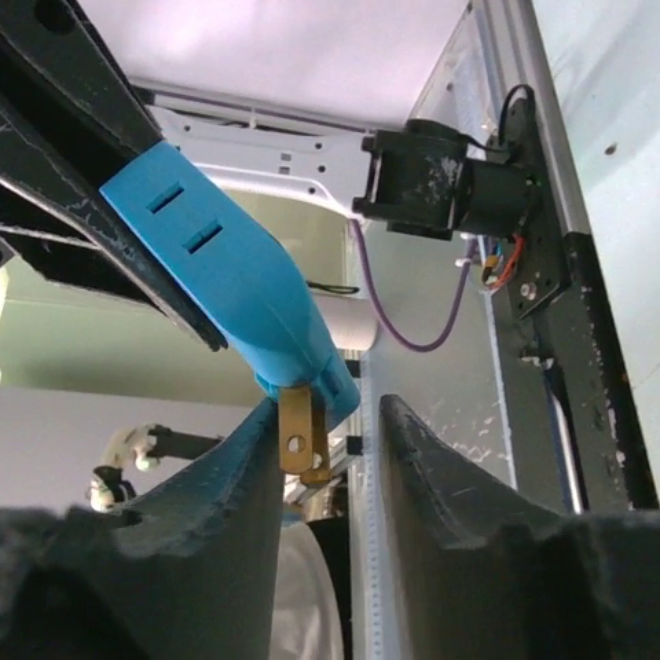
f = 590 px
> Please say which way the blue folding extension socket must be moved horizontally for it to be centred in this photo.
right
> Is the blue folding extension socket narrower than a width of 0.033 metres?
Yes
